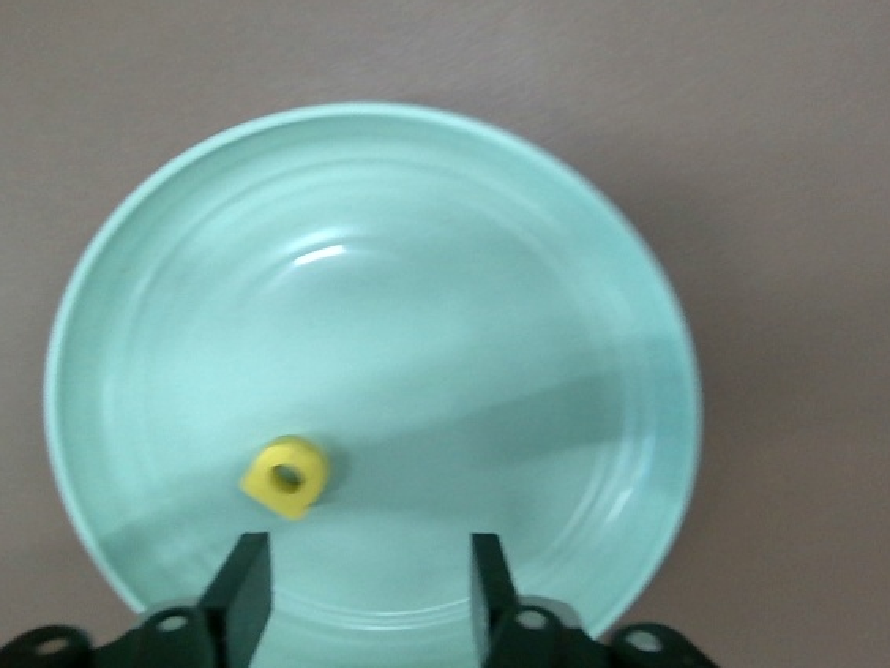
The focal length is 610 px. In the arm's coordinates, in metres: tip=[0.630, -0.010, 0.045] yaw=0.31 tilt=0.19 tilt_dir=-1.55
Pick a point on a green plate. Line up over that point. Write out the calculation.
Green plate: pixel (371, 262)
Where the gripper would land: (384, 477)
Error right in the picture ≈ -0.003 m
Error up in the picture ≈ 0.073 m
Picture right, in the arm's axes = (cos(yaw), sin(yaw)) = (cos(0.31), sin(0.31)) = (0.952, 0.305)
Picture up, in the arm's axes = (-sin(yaw), cos(yaw)) = (-0.305, 0.952)
Move = error right × picture right + error up × picture up = -0.003 × (0.952, 0.305) + 0.073 × (-0.305, 0.952) = (-0.025, 0.069) m
Goal = tip + move = (0.630, -0.010) + (-0.025, 0.069) = (0.605, 0.059) m
Length of the move = √((-0.025)² + 0.069²) = 0.073 m
Lined up before moving (within 0.02 m)? 0.073 ≥ 0.02, so no
